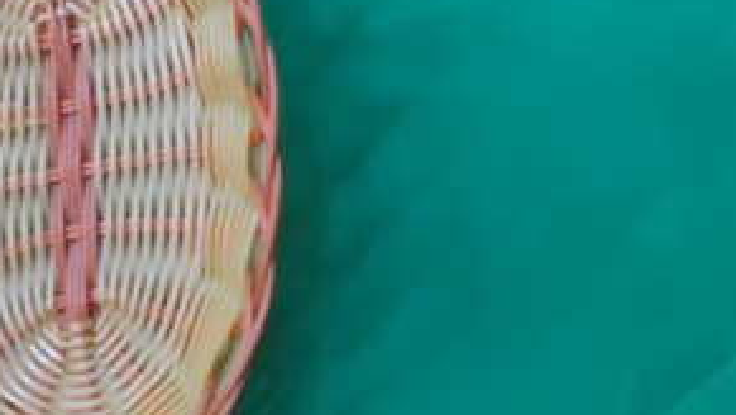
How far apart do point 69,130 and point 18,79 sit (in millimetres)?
23

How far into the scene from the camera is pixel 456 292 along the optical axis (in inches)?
13.57

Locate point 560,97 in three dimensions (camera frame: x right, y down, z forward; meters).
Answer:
(0.055, -0.032, 0.339)

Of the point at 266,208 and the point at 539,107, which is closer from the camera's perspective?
the point at 266,208

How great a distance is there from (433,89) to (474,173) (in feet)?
0.090

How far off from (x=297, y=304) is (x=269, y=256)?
0.136ft

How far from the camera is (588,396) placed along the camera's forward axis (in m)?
0.342

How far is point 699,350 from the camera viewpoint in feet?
1.108

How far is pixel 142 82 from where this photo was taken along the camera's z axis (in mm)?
346

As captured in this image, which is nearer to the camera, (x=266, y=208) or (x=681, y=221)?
(x=266, y=208)

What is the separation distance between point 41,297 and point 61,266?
0.012 m

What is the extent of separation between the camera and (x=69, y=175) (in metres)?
0.349

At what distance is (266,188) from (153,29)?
6.9 centimetres

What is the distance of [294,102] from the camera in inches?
13.70

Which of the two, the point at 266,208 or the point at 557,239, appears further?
the point at 557,239

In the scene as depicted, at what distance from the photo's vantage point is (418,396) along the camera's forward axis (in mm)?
347

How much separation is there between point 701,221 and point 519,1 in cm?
8.1

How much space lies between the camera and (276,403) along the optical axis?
0.352m

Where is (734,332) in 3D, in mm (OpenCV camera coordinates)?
(102, 35, 337)

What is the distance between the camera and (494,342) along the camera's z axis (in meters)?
0.344

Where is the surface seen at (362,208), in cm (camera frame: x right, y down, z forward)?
(-0.2, 0.0, 34.7)
